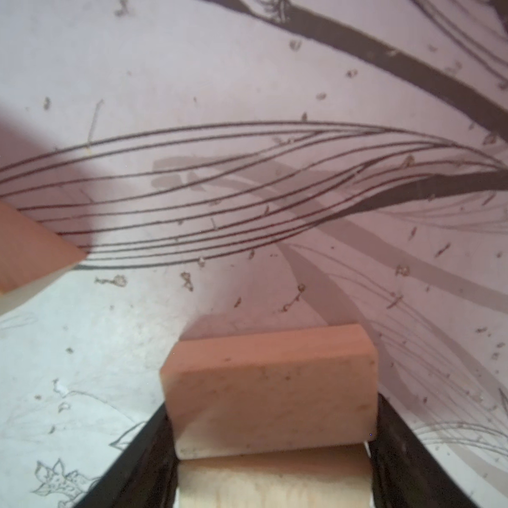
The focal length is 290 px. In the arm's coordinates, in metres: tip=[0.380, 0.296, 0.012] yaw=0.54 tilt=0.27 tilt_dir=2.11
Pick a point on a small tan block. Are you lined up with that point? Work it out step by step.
Small tan block: pixel (268, 392)
Where the gripper would land: (277, 411)
Gap right in the image ≈ -0.003 m
Gap up in the image ≈ 0.017 m
Image right, in the arm's axes = (cos(yaw), sin(yaw)) = (cos(0.54), sin(0.54)) = (0.858, 0.514)
Image up, in the arm's axes = (-sin(yaw), cos(yaw)) = (-0.514, 0.858)
Move = gap right × image right + gap up × image up = -0.003 × (0.858, 0.514) + 0.017 × (-0.514, 0.858) = (-0.011, 0.013) m
Target = tip + move = (0.380, 0.296) + (-0.011, 0.013) = (0.369, 0.309) m
Length of the move = √((-0.011)² + 0.013²) = 0.017 m
Lined up (within 0.02 m)? 0.017 < 0.02, so yes
